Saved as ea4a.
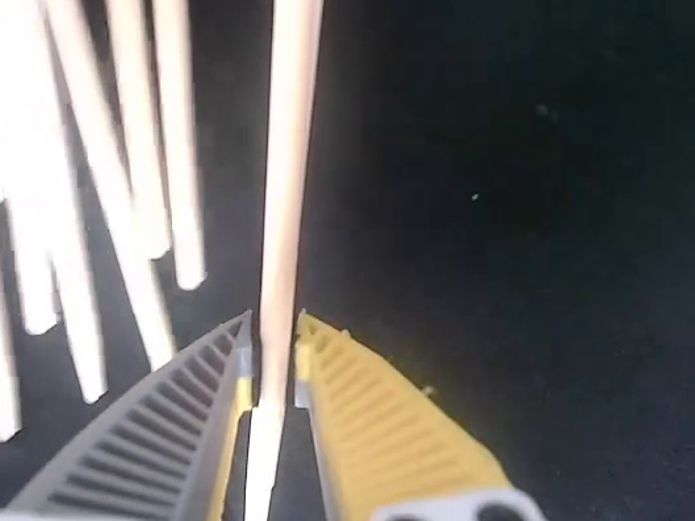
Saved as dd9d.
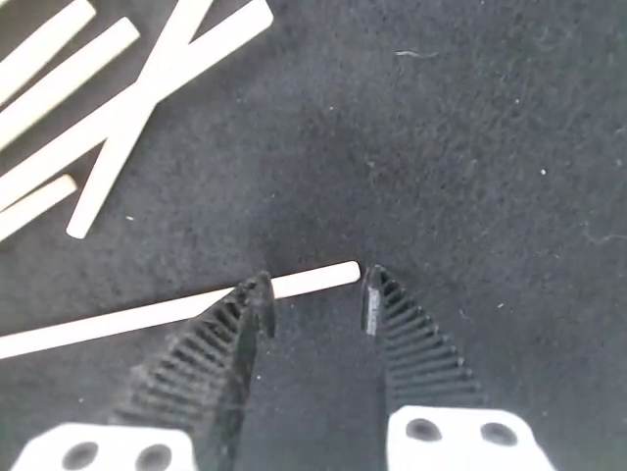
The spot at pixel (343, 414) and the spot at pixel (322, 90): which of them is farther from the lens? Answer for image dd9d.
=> The spot at pixel (343, 414).
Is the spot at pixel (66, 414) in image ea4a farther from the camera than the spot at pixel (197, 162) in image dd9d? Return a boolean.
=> True
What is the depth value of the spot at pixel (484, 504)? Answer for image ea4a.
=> 7.8 cm.
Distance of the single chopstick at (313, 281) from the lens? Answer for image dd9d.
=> 15.0 cm.
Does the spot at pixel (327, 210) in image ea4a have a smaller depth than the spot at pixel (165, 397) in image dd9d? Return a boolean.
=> False
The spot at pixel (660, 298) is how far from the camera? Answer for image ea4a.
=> 16.5 cm.
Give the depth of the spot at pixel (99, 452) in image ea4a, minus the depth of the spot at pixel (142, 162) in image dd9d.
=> -4.9 cm.
